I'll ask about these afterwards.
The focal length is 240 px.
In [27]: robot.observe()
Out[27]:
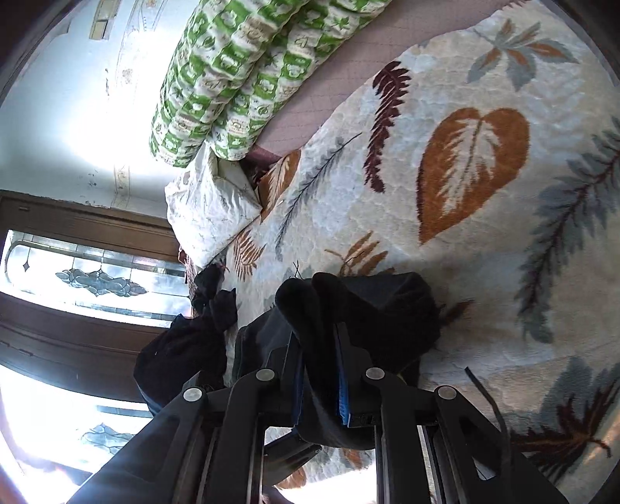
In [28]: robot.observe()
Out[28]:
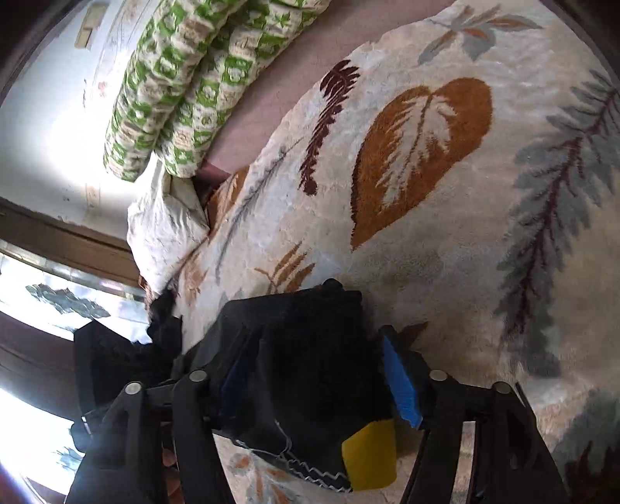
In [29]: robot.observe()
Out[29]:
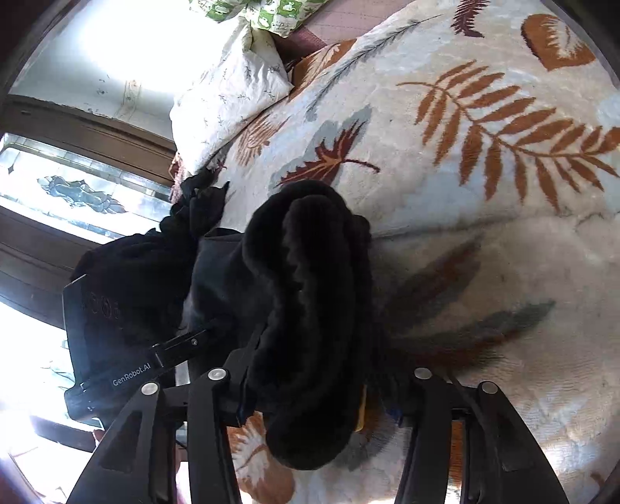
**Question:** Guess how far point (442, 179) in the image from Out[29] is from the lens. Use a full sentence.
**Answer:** Point (442, 179) in the image from Out[29] lies at roughly 124 mm from the camera.

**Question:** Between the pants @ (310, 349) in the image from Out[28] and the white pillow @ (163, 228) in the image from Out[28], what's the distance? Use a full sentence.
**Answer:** The pants @ (310, 349) in the image from Out[28] and the white pillow @ (163, 228) in the image from Out[28] sit about 493 mm from each other.

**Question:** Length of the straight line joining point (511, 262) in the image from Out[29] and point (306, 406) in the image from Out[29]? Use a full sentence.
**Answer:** As the crow flies, point (511, 262) in the image from Out[29] to point (306, 406) in the image from Out[29] is 113 mm.

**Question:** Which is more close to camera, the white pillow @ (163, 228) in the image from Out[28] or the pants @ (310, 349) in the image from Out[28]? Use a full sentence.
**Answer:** In the comparison between the white pillow @ (163, 228) in the image from Out[28] and the pants @ (310, 349) in the image from Out[28], the closer to the camera is the pants.

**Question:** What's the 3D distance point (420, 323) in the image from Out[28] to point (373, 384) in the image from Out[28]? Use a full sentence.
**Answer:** distance from point (420, 323) in the image from Out[28] to point (373, 384) in the image from Out[28] is roughly 43 mm

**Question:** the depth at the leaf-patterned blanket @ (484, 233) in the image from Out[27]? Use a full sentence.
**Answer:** The image puts the leaf-patterned blanket @ (484, 233) in the image from Out[27] at a depth of 164 mm.

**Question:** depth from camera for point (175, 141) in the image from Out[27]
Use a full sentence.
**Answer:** The camera's distance to point (175, 141) in the image from Out[27] comes out to 303 mm.

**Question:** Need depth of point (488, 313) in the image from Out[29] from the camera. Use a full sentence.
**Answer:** The camera is separated from point (488, 313) in the image from Out[29] by 89 mm.

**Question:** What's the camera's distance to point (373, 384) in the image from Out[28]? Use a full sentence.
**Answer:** The camera sees point (373, 384) in the image from Out[28] at a depth of 122 mm.

